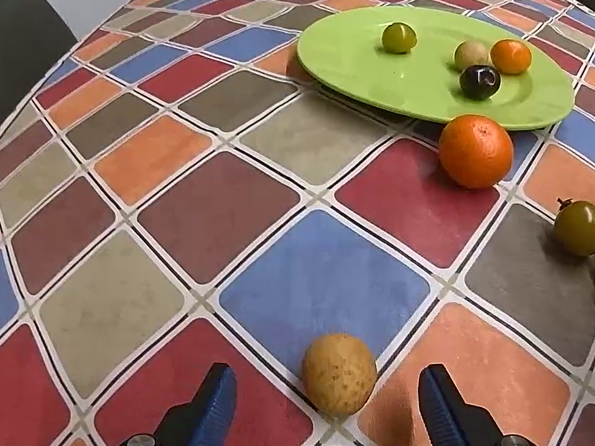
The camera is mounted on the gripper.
For the small beige fruit at [472, 54] to get to the green plate at [340, 51], it must be dragged across the image to the left.
toward the green plate at [340, 51], the camera-relative depth direction for the speckled tan fruit at [337, 368]: farther
If the speckled tan fruit at [337, 368] were picked up and set down at the small beige fruit at [472, 54], it would have traveled across the image to the right.
The way the small beige fruit at [472, 54] must go, vertically in the frame, to land at the speckled tan fruit at [337, 368] is down.
